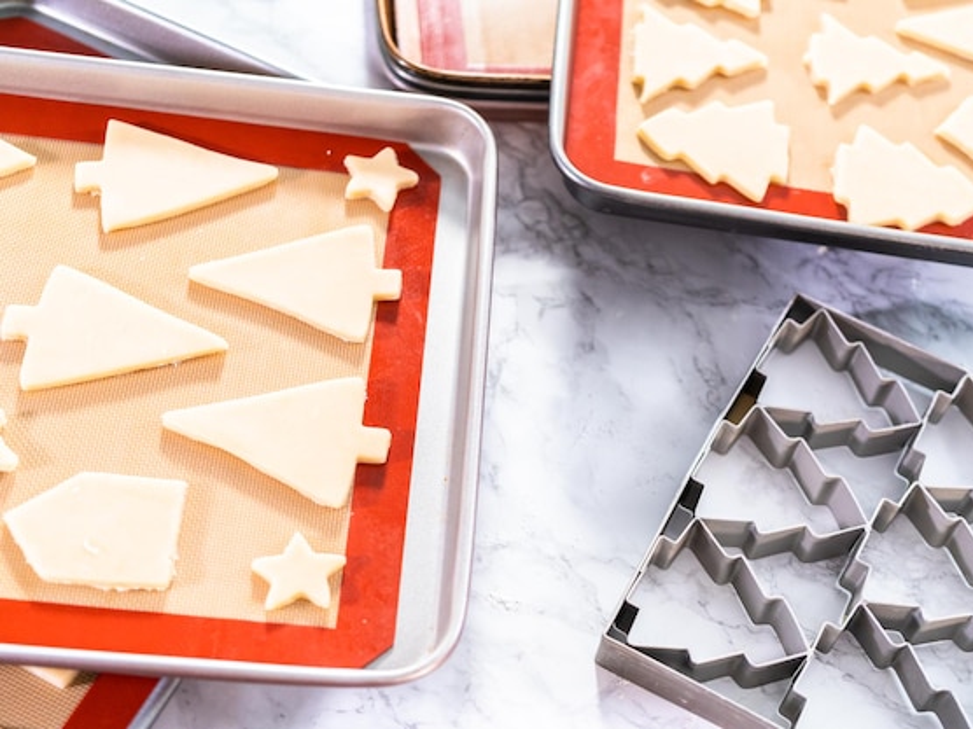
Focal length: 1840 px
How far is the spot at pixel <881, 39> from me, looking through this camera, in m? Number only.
0.968
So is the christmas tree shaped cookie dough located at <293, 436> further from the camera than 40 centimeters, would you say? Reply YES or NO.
YES.
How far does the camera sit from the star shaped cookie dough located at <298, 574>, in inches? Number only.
31.1
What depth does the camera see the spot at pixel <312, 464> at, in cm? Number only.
81.7
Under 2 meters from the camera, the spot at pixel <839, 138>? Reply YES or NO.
YES.
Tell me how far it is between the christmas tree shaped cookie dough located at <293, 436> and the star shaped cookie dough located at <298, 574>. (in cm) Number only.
6.7
